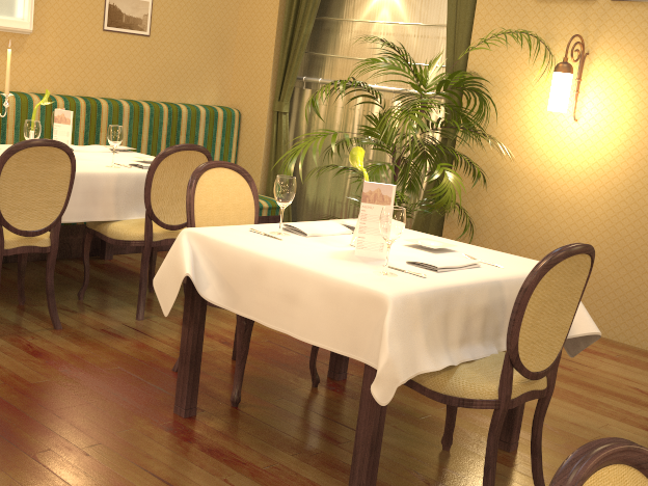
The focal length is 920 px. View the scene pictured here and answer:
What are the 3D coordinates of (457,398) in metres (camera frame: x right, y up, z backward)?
(0.43, -0.51, -3.03)

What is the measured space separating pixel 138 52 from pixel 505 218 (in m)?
3.09

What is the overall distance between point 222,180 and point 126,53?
10.8ft

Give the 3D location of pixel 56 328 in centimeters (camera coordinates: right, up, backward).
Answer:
(-133, -43, -451)

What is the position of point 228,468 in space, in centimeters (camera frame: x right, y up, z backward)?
(-33, -79, -322)

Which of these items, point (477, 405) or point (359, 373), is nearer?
point (477, 405)

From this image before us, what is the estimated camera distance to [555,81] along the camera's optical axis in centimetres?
552

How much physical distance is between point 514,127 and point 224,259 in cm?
329

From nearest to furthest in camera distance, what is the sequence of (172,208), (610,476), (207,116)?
1. (610,476)
2. (172,208)
3. (207,116)

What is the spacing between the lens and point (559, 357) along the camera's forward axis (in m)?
3.21

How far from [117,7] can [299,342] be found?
3.38 metres

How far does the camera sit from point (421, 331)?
296 cm

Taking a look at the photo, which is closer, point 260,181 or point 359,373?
point 359,373

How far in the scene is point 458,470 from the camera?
3.46 m

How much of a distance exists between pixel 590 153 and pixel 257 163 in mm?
2955

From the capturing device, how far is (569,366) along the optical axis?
503cm

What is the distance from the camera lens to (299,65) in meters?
7.42

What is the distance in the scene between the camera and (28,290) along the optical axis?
16.9 ft

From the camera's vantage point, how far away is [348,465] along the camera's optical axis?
3375mm

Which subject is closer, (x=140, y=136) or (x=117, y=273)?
(x=117, y=273)

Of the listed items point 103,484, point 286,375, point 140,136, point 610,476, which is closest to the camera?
point 610,476

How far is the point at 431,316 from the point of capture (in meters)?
3.01

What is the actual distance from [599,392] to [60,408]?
2.63 m
